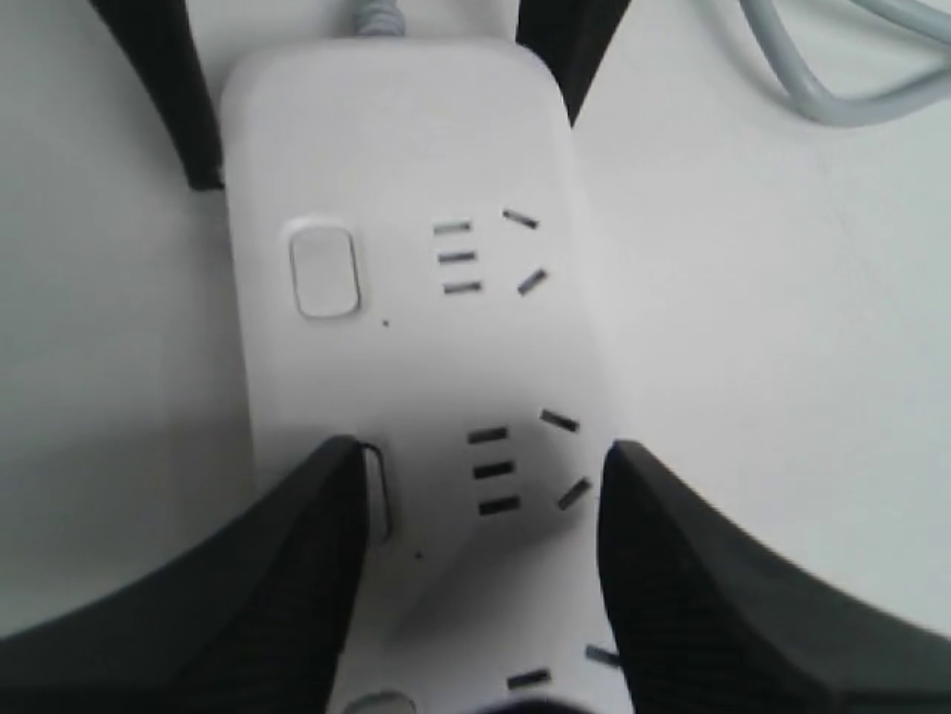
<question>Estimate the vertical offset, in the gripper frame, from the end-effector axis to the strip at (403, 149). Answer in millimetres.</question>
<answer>56 mm up</answer>
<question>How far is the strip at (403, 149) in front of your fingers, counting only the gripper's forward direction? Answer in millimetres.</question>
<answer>43 mm</answer>
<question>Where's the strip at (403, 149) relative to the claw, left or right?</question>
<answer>left</answer>
